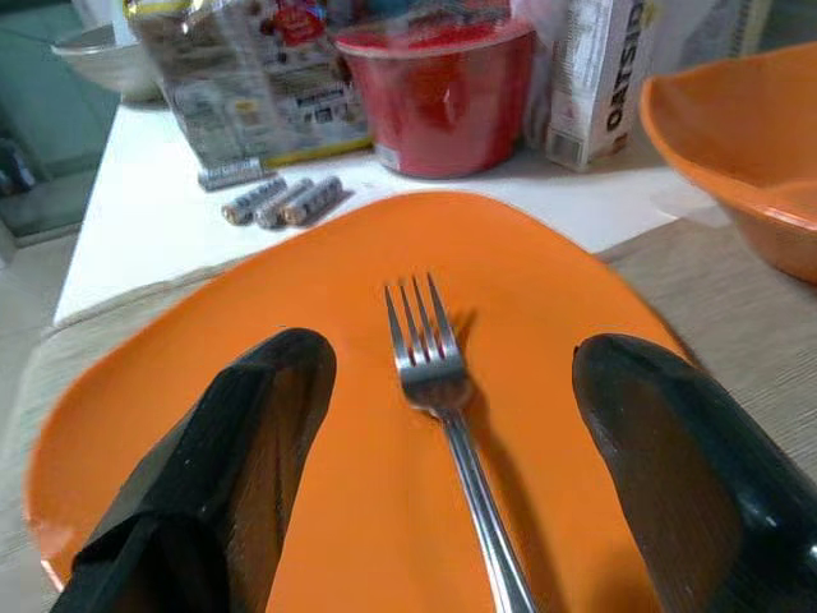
Q1. Pick the nearer of the metal fork at 439,383 and the carton at 599,77.
A1. metal fork

Q2. The red tub at 439,90 width? Use cm. Just the number.
A2. 9.9

Q3. Tell me how far into the scene the snack bag at 255,77 sits, measured from the camera. Use cm. Just the number.
A3. 33.1

Q4. Tell me the distance from the viewpoint to the red tub at 439,90. Use cm. Just the number.
A4. 28.8

